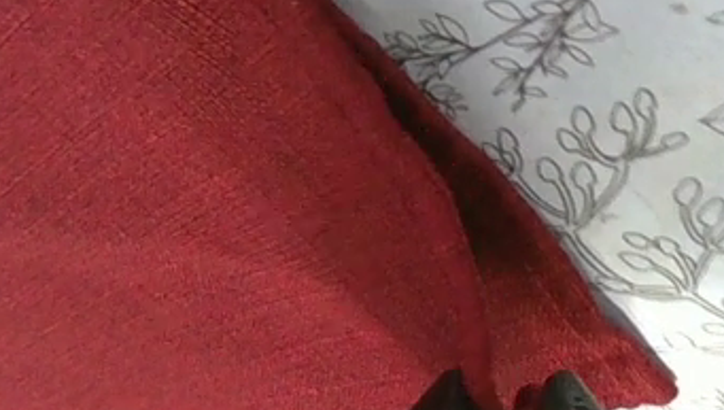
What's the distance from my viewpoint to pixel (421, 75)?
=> 0.131 m
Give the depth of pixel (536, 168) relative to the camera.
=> 0.136 m
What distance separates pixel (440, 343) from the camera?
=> 0.163 m
